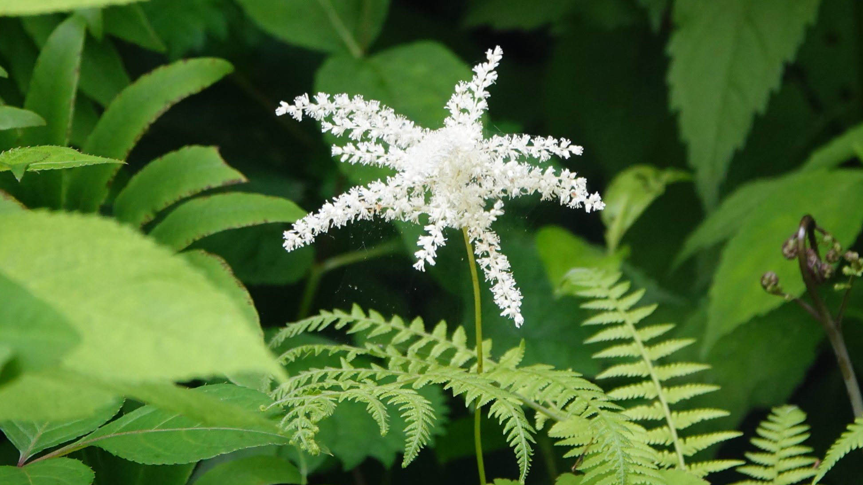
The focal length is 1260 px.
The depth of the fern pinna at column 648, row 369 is 43 centimetres.
